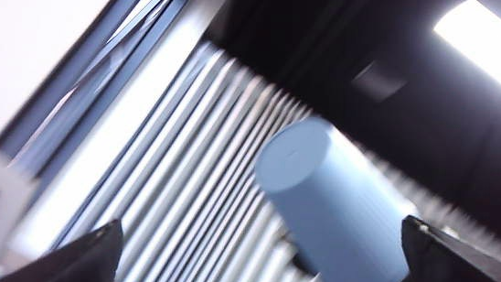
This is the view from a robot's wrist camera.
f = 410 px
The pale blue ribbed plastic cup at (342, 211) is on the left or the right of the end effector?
right
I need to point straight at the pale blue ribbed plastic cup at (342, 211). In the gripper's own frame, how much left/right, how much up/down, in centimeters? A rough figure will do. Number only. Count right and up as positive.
[4, -4]
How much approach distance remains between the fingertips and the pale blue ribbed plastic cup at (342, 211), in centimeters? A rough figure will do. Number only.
9
